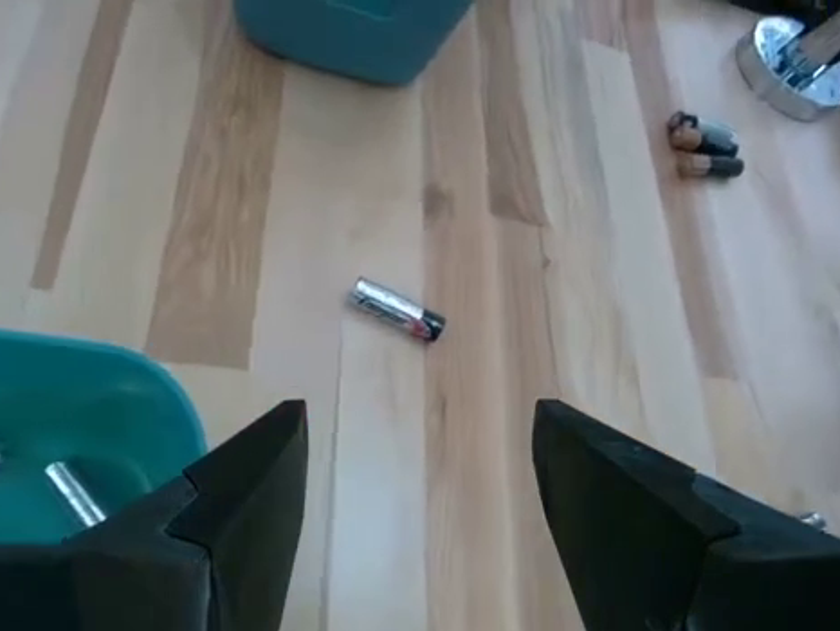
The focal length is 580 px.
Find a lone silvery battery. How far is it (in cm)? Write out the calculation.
Position in the image: (401, 312)
Endpoints: (353, 288), (440, 332)
Size in pixels = √((440 − 353)² + (332 − 288)²) = 97 px
True size ≈ 4.9 cm
Distance = focal length × true size / size in pixels = 580 × 4.9 / 97 = 29.3 cm
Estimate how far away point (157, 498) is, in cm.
6.9
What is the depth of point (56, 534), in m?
0.221
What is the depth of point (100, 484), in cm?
23.0
